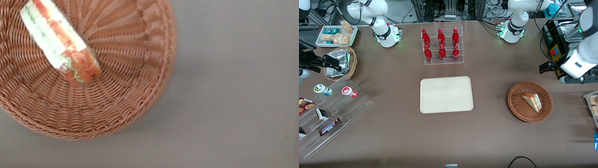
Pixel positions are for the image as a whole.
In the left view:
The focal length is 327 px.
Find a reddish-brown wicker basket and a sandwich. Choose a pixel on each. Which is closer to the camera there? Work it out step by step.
Reddish-brown wicker basket: at (129, 81), depth: about 52.4 cm
Sandwich: at (60, 39), depth: about 41.3 cm
Comparison: 41.3 < 52.4
Closer: sandwich
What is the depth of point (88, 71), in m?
0.436
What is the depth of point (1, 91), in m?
0.495
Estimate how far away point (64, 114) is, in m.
0.532
